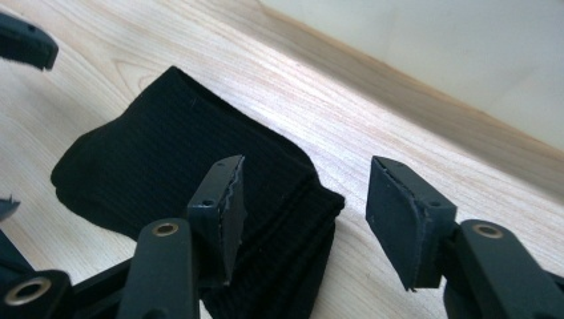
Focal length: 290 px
- camera depth of the sock @ 165,160 (cm): 15.4
- the surface at 174,209 distance from viewpoint (cm): 14.4
- the surface at 53,241 z-depth (cm): 17.0
- measured depth of the surface at 440,153 (cm): 14.9
- distance from camera to the surface at 113,95 (cm): 19.8
- the sock @ 165,160 distance from the surface at 53,241 (cm): 8.9
- line length the surface at 113,95 to the surface at 339,84 (cm): 15.2
- the surface at 181,152 range from camera (cm): 15.4
